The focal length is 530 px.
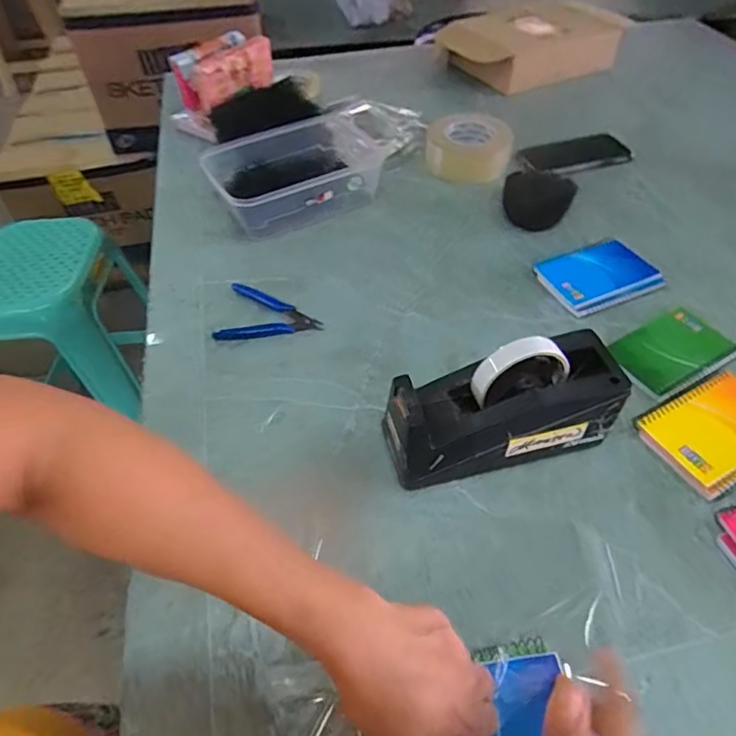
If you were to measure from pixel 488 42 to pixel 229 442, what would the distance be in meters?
1.032

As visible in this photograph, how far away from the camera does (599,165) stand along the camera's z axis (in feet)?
2.827

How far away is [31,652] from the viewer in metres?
1.170

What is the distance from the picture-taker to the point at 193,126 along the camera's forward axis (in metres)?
0.944

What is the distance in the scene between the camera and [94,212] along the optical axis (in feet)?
5.660

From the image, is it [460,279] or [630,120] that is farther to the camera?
[630,120]

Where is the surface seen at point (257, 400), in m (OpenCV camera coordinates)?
(-0.116, 0.034, 0.563)

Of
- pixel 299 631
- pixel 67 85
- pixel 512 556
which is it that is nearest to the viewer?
pixel 299 631

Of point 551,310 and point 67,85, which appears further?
point 67,85

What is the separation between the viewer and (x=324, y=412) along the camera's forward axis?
0.549 metres

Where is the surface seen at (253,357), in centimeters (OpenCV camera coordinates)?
(-13.0, -1.2, 60.7)

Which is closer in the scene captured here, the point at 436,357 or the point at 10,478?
the point at 10,478

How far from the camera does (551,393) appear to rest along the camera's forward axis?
17.83 inches

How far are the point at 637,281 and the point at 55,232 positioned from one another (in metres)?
1.225

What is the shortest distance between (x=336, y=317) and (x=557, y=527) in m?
0.330

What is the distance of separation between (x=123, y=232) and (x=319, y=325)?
1.465m

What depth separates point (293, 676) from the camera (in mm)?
391

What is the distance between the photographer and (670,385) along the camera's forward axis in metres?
0.562

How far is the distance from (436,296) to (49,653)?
1.185 meters

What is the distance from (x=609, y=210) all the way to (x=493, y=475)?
490 millimetres

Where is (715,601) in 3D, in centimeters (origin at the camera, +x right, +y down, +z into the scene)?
(27.4, 18.4, 42.2)

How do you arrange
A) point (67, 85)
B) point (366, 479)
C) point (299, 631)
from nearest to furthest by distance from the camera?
point (299, 631), point (366, 479), point (67, 85)

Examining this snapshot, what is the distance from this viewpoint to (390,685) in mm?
275
